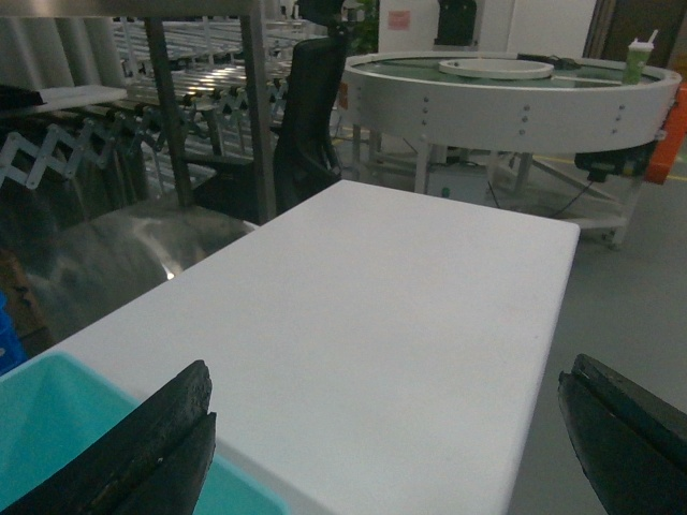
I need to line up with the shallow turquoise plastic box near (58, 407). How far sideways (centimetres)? left 23
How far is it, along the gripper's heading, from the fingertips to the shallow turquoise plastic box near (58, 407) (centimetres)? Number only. 16
